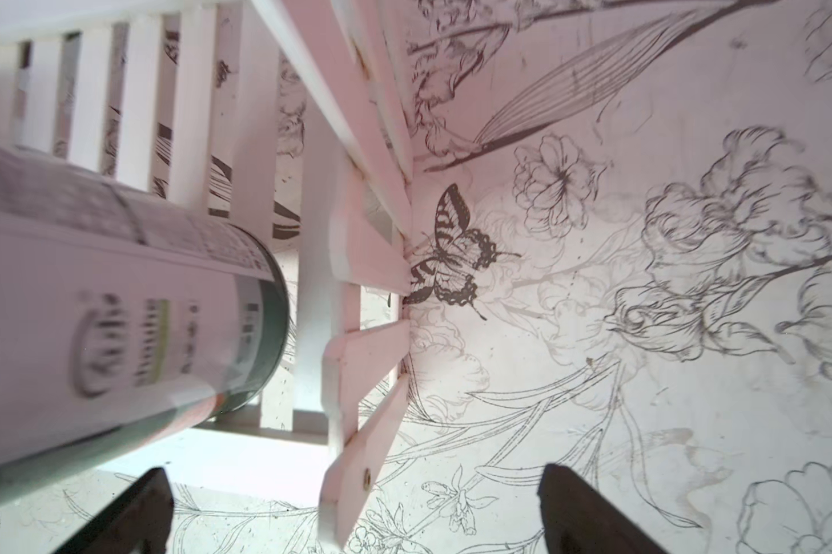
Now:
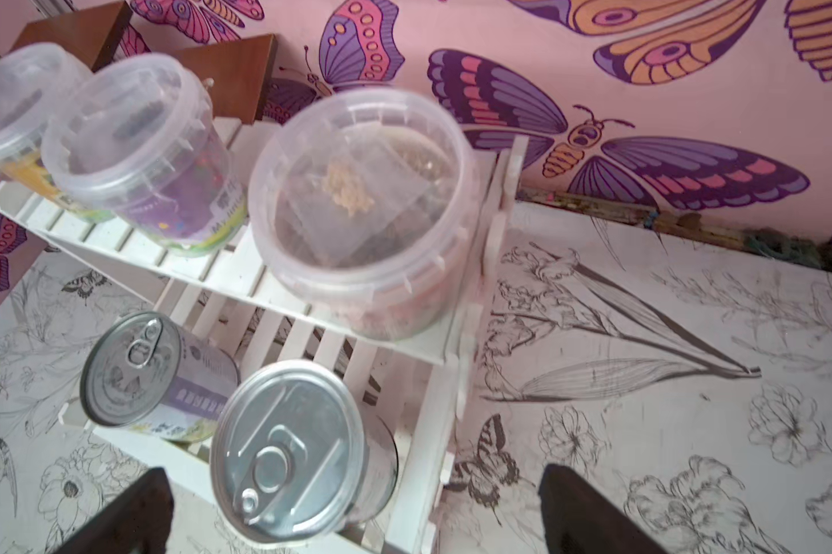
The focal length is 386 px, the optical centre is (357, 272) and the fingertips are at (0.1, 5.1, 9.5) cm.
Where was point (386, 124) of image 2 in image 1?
out of view
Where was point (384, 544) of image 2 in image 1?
[295, 413]
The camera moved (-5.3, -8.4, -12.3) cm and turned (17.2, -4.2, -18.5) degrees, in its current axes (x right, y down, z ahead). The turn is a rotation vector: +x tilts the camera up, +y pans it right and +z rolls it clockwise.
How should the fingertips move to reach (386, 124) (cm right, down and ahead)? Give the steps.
Match in image 1: out of view, so can't triangulate
Depth ~ 12.6 cm
Right of the camera ~ 0.9 cm
Down from the camera ~ -4.5 cm
Offset = (right, down, depth) - fingertips = (0.9, -4.5, 12.6) - (0.1, 5.1, 9.5) = (0.8, -9.6, 3.1) cm
Between the fingers? no
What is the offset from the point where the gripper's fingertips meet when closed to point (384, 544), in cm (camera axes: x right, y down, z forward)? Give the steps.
Match in image 1: (295, 413)
Lens distortion: small
Corrected for the turn = (295, 413) rotated by (-17.2, 4.2, 18.5) degrees = (248, 531)
Parallax in x = 248 - 384 = -136 px
Pixels from centre = 248 - 357 = -109 px
Depth = (focal length * move right - pixels from centre * move ahead) / parallax = (386 * (-5.3) - (-109) * (-12.3)) / (-136) = (-2045.8 - 1340.7) / (-136) = -3386.5 / (-136) = 24.9 cm
Right of the camera ~ 1.8 cm
Down from the camera ~ 16.4 cm
Offset = (right, down, depth) - fingertips = (1.8, 16.4, 24.9) - (0.1, 5.1, 9.5) = (1.7, 11.3, 15.4) cm
Between the fingers? no
